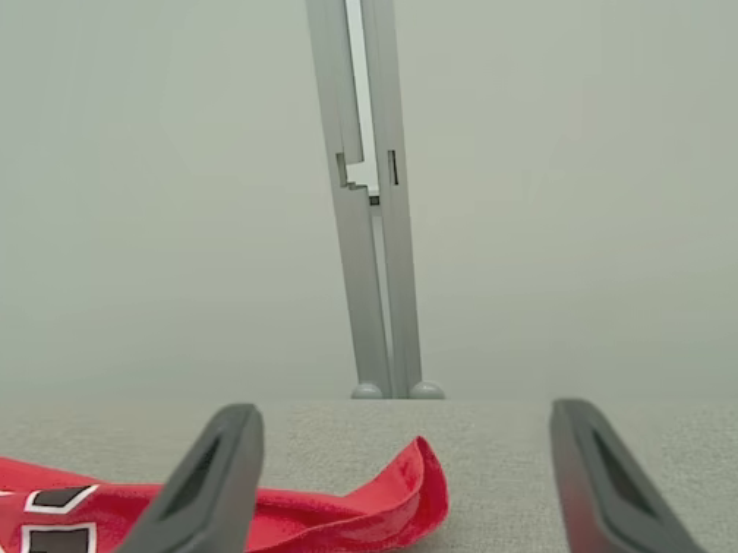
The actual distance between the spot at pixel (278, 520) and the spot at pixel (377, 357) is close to 21 inches.
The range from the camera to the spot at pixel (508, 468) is 15 inches.
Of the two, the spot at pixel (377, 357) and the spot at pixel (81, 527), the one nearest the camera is the spot at pixel (81, 527).
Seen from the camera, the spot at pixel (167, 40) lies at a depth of 30 inches.
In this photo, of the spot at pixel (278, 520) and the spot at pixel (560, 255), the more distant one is the spot at pixel (560, 255).
